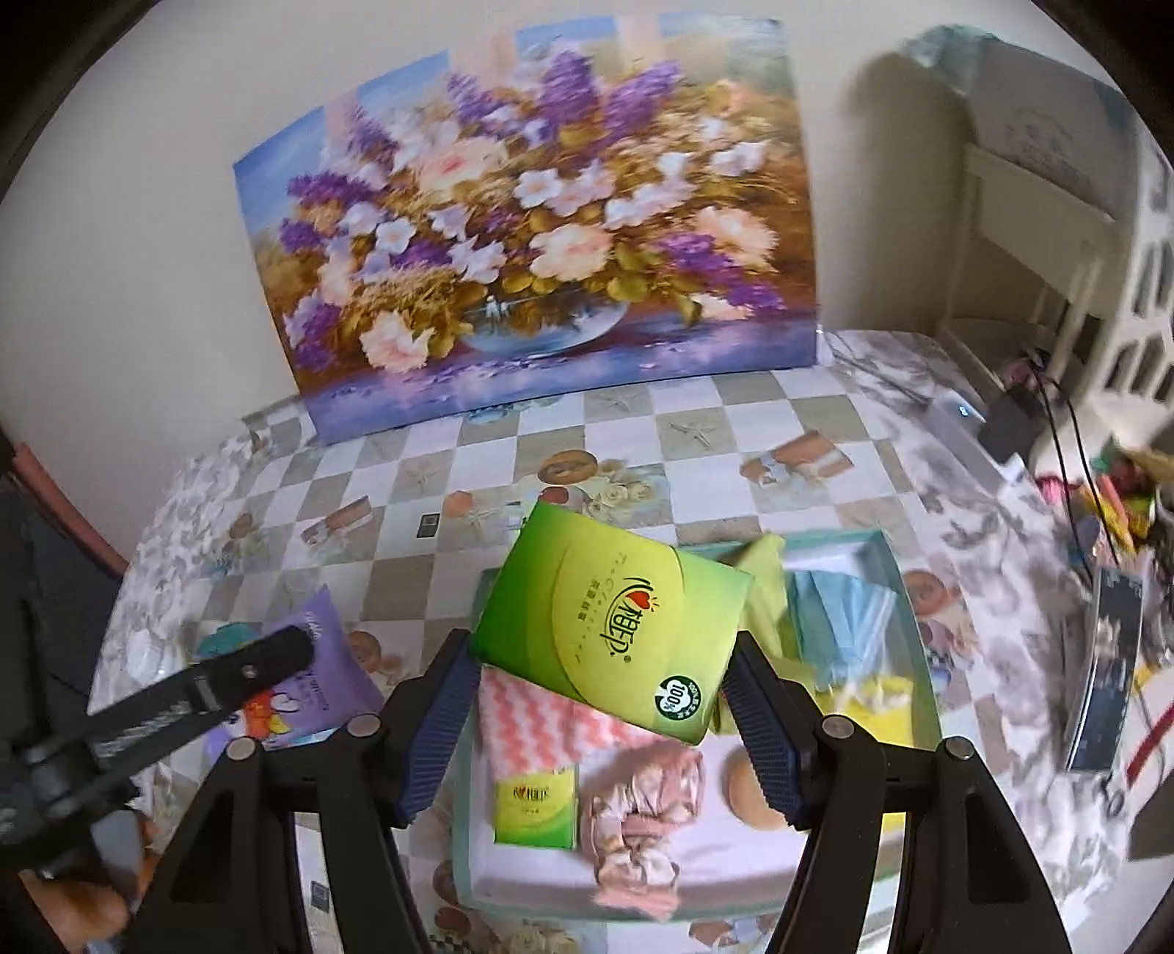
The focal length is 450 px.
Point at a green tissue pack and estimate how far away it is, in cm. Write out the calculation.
Position in the image: (625, 624)
Endpoints: (496, 581), (728, 661)
Size in the image = sqrt((728 - 496)^2 + (661 - 581)^2) = 245 px
Physical size: about 6.1 cm
Distance from the camera = focal length * physical size / size in the image = 450 * 6.1 / 245 = 11.2 cm
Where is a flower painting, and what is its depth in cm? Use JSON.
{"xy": [580, 203], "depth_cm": 34.3}
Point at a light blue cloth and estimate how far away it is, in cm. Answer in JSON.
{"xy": [841, 614], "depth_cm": 24.3}
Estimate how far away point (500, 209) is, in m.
0.34
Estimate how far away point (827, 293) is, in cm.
45.1
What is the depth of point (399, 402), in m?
0.47
